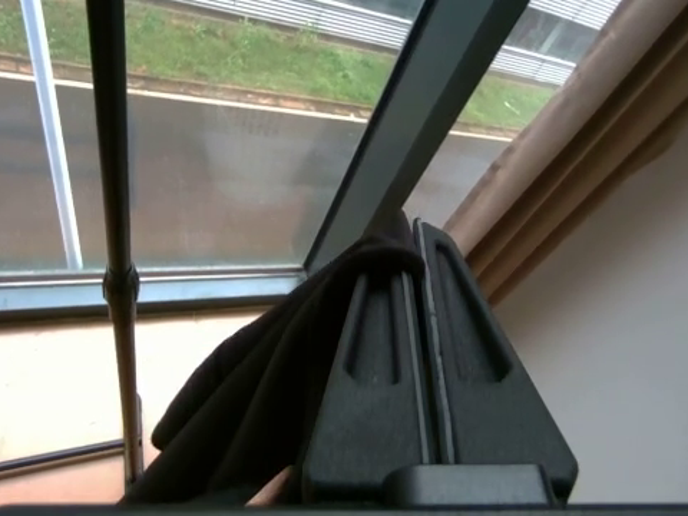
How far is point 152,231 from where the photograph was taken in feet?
4.161

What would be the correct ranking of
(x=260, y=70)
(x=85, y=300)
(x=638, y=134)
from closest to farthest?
(x=638, y=134) → (x=260, y=70) → (x=85, y=300)

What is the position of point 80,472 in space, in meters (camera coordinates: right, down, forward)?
(-0.582, 0.478, 1.068)

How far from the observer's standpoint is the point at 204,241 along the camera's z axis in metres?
1.350

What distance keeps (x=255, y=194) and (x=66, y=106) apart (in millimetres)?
457

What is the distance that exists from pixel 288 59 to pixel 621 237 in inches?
27.53

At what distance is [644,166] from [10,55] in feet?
3.448

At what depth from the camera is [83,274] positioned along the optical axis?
4.314 ft

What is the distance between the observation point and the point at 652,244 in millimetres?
717

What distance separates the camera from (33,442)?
107.9cm

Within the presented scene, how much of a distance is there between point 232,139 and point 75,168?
0.341m

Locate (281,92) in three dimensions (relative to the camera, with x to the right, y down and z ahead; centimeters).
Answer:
(-12.6, -34.6, 98.1)

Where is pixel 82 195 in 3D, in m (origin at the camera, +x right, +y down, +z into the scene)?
(-0.599, -0.144, 1.111)

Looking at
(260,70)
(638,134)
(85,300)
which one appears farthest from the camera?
(85,300)

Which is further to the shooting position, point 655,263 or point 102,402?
point 102,402

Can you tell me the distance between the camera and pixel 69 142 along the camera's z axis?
983 millimetres

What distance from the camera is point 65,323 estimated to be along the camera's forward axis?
126.7cm

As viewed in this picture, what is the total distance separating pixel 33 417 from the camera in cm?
110.9

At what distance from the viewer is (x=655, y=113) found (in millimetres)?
555

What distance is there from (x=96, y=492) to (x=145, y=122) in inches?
31.83

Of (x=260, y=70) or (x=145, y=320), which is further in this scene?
(x=145, y=320)

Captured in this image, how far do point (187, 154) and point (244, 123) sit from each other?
0.150 metres

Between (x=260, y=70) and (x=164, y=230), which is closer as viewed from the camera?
(x=260, y=70)
